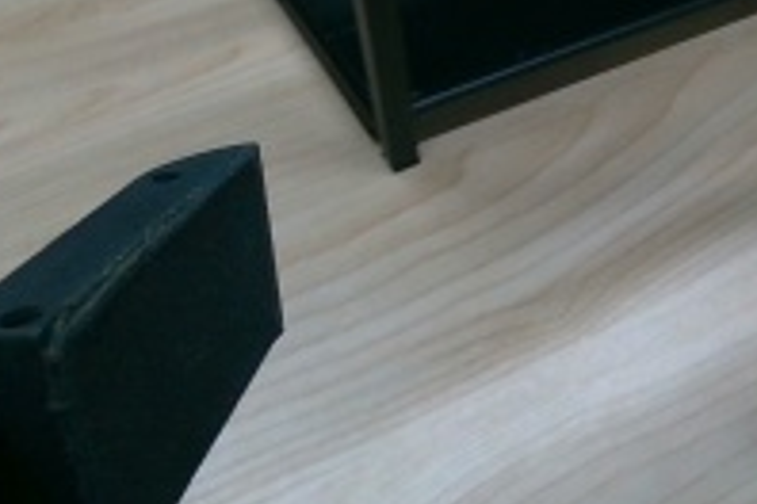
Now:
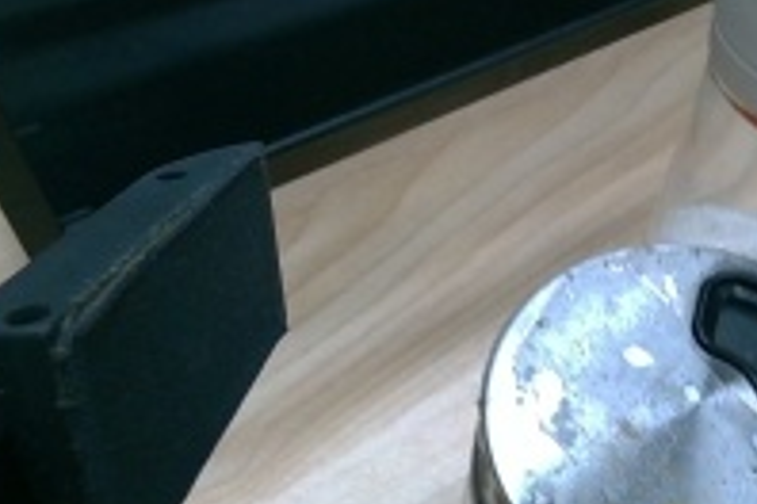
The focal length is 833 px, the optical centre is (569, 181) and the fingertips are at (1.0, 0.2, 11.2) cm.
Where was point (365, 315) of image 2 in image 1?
[653, 196]
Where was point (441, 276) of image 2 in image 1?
[717, 170]
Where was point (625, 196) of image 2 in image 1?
out of view
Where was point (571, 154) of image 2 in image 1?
out of view
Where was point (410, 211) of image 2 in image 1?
[681, 115]
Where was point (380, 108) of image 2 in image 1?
[645, 25]
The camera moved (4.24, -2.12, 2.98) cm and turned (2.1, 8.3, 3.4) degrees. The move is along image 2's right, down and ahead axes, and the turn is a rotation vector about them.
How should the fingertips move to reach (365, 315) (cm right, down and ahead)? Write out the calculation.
Same point in image 1: (653, 196)
Lens distortion: small
Corrected for the turn = (653, 196) rotated by (-2.1, -8.3, -3.4) degrees = (534, 225)
Disparity in x = 534 - 365 = 169 px
Pixels from centre = 534 - 569 = -35 px
Depth = (focal length · move right - pixels from centre · move ahead) / disparity = (833 · 4.24 - (-35) · 2.98) / 169 = (3531.92 - (-104.3)) / 169 = 3636.22 / 169 = 21.5 cm
Right of the camera = (x - centre x) · depth / focal length = (365 - 569) · 21.5 / 833 = -5.3 cm
Down from the camera = (y - centre y) · depth / focal length = (315 - 181) · 21.5 / 833 = 3.5 cm
Offset = (right, down, depth) - fingertips = (-5.3, 3.5, 21.5) - (1.0, 0.2, 11.2) = (-6.3, 3.3, 10.3) cm
If I closed now, would that point be between the fingertips? no
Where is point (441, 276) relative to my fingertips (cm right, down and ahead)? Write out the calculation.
Same point in image 1: (717, 170)
Lens distortion: small
Corrected for the turn = (717, 170) rotated by (-2.1, -8.3, -3.4) degrees = (595, 195)
Disparity in x = 595 - 441 = 154 px
Pixels from centre = 595 - 569 = 26 px
Depth = (focal length · move right - pixels from centre · move ahead) / disparity = (833 · 4.24 - 26 · 2.98) / 154 = (3531.92 - 77.48) / 154 = 3454.44 / 154 = 22.4 cm
Right of the camera = (x - centre x) · depth / focal length = (441 - 569) · 22.4 / 833 = -3.4 cm
Down from the camera = (y - centre y) · depth / focal length = (276 - 181) · 22.4 / 833 = 2.6 cm
Offset = (right, down, depth) - fingertips = (-3.4, 2.6, 22.4) - (1.0, 0.2, 11.2) = (-4.4, 2.4, 11.2) cm
If I closed now, would that point be between the fingertips? no
